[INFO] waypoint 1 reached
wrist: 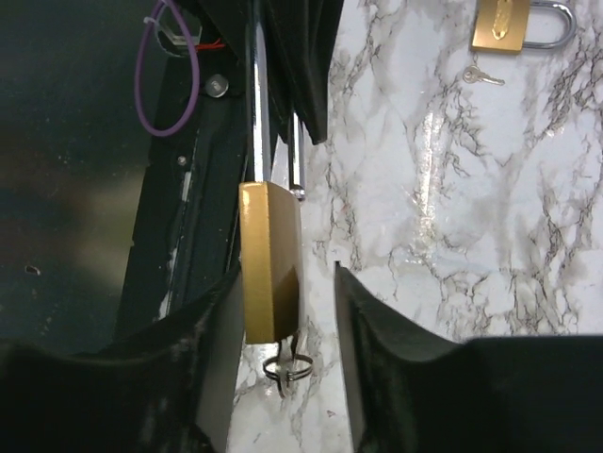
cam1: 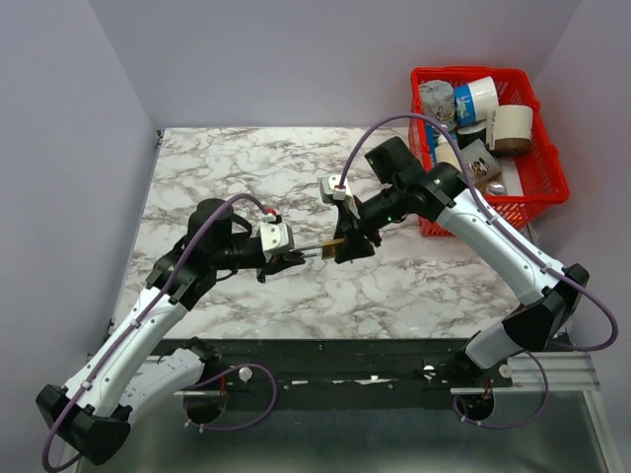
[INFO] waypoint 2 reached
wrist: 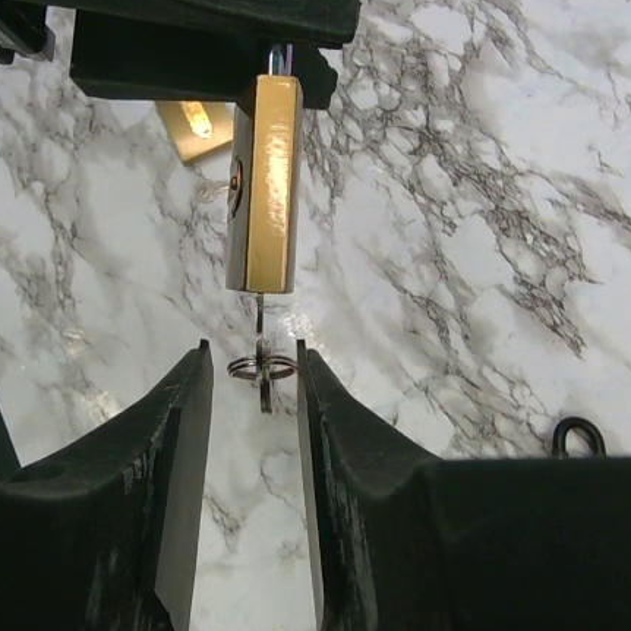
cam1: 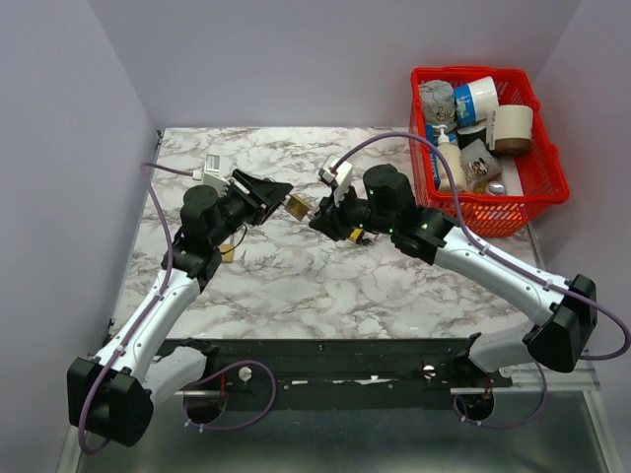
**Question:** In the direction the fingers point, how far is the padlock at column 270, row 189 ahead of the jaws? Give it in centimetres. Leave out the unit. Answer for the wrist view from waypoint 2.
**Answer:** 1.2

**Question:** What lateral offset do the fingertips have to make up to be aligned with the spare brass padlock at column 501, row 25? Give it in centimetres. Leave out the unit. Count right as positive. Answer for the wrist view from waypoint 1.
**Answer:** 21.9

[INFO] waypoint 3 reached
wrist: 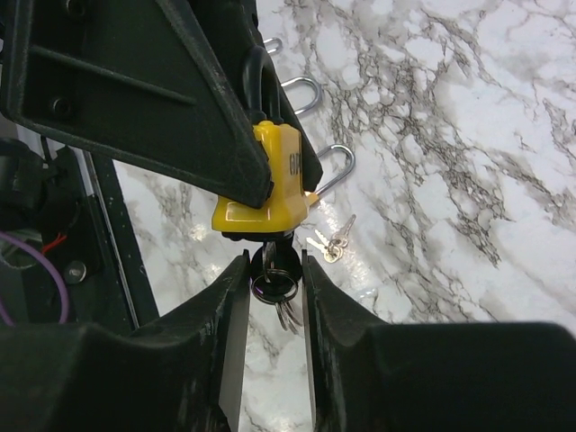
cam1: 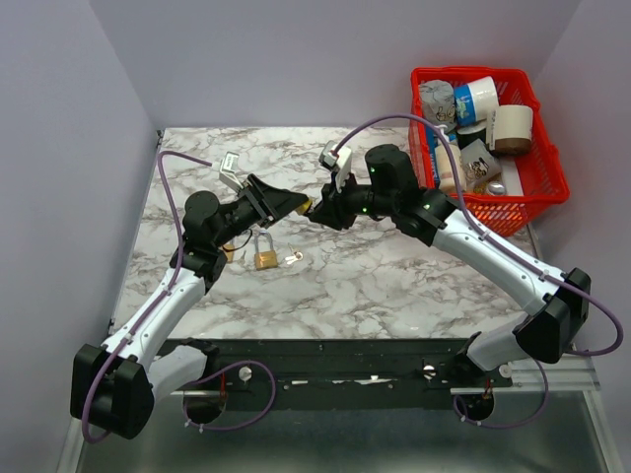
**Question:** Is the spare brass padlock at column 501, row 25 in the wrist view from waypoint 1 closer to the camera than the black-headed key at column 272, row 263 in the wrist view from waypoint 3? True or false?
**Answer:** False

